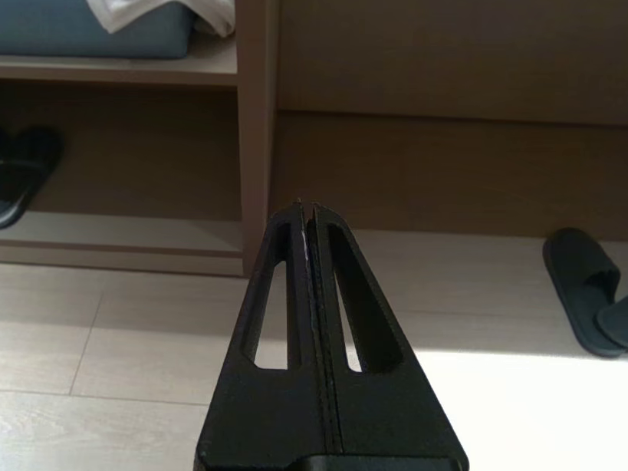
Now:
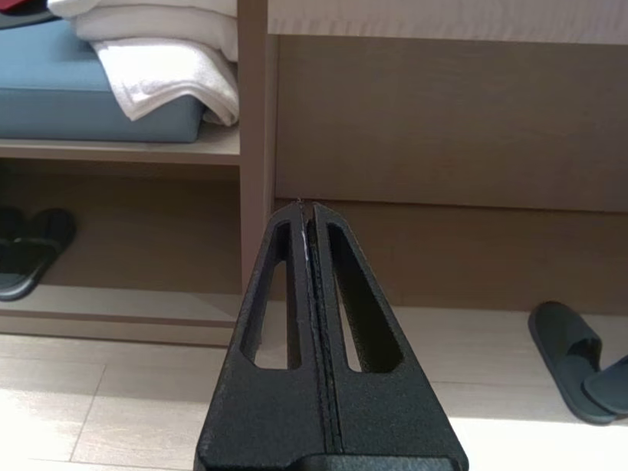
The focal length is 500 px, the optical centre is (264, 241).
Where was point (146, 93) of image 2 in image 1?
[124, 0]
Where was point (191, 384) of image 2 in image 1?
[190, 315]
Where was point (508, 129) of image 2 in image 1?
[541, 32]
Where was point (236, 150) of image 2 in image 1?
[233, 68]
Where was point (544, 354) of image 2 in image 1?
[557, 285]
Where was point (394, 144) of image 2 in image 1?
[411, 50]
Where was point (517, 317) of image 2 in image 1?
[531, 244]
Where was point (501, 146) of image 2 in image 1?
[531, 52]
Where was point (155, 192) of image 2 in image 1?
[147, 105]
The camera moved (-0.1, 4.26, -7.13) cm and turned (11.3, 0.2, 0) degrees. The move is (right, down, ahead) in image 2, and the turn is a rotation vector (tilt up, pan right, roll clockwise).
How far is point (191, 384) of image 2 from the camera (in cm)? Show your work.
Same point in image 1: (190, 315)
Lens distortion: small
Without the rotation = (190, 315) rotated by (-11.3, -0.2, 0) degrees = (184, 420)
Shift in y = 420 - 384 = 36 px
Pixels from centre = 420 - 241 = 179 px
Depth = (focal length × move down - pixels from centre × move ahead) / shift = (500 × 4.26 - 179 × (-7.13)) / 36 = (2130 - (-1276.27)) / 36 = 3406.27 / 36 = 94.6 cm
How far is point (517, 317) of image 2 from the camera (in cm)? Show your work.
Same point in image 1: (531, 244)
Lens distortion: small
Without the rotation = (531, 244) rotated by (-11.3, -0.2, 0) degrees = (534, 344)
Shift in y = 344 - 317 = 27 px
Pixels from centre = 344 - 241 = 103 px
Depth = (focal length × move down - pixels from centre × move ahead) / shift = (500 × 4.26 - 103 × (-7.13)) / 27 = (2130 - (-734.39)) / 27 = 2864.39 / 27 = 106.1 cm
